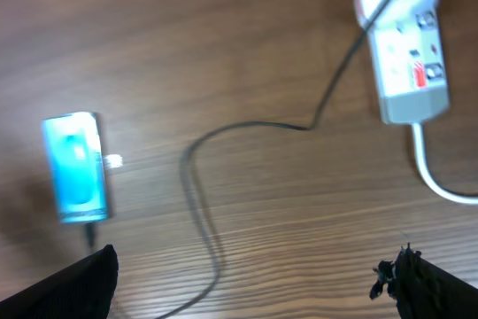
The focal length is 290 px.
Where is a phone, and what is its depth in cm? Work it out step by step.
Pixel: (73, 140)
Edges: (68, 114), (84, 222)
Span in the image = √((84 − 68)² + (222 − 114)²) = 109 px
True span ≈ 14.6 cm
Depth = focal length × true span / span in the image = 290 × 14.6 / 109 = 38.8 cm
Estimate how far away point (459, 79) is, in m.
0.32
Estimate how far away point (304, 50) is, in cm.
33.9
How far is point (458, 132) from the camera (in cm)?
32.3
